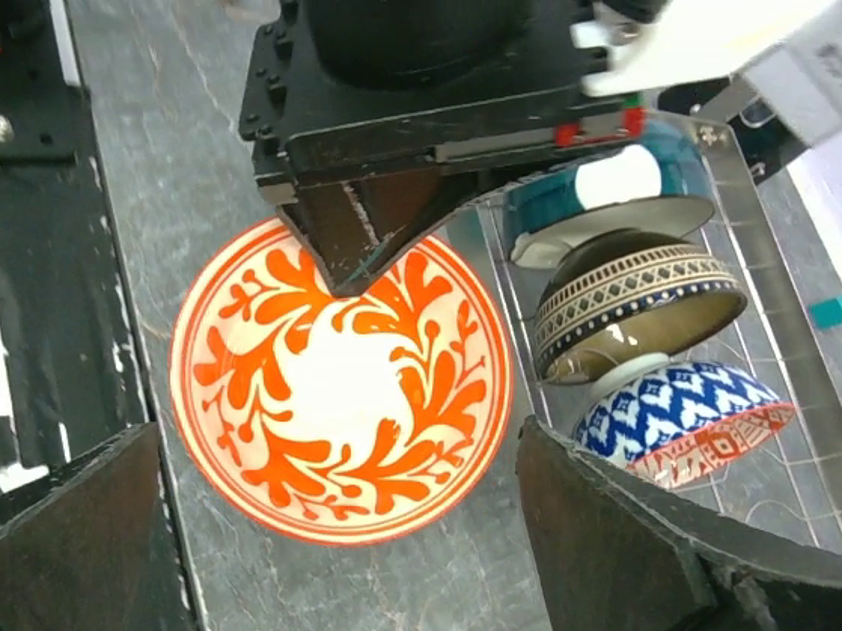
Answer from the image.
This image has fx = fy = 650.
Are my finger tips less than 0.3 meters off from the orange bowl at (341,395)? yes
